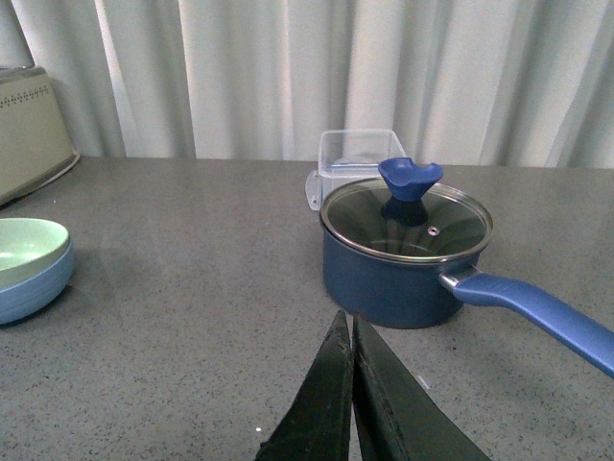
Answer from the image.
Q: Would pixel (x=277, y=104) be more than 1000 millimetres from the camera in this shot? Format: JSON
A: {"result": false}
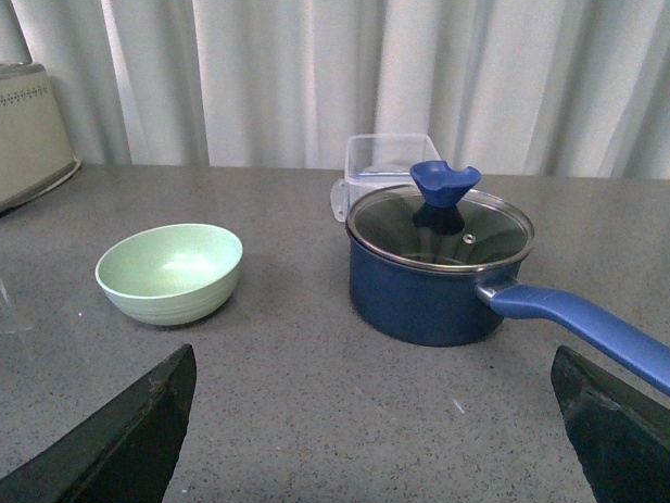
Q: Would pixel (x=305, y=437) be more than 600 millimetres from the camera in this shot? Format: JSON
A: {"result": false}
